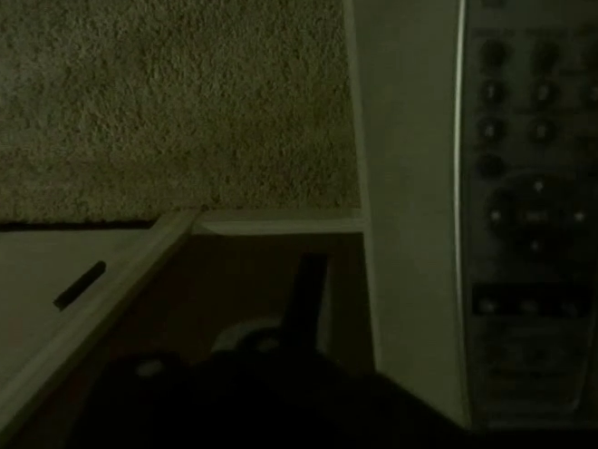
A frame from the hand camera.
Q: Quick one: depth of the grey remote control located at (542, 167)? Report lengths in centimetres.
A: The depth is 18.4 cm.
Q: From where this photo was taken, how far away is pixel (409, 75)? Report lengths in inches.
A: Maybe 7.7 in.
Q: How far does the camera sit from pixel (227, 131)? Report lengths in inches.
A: Depth: 38.0 in.
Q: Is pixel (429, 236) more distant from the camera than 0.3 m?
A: No
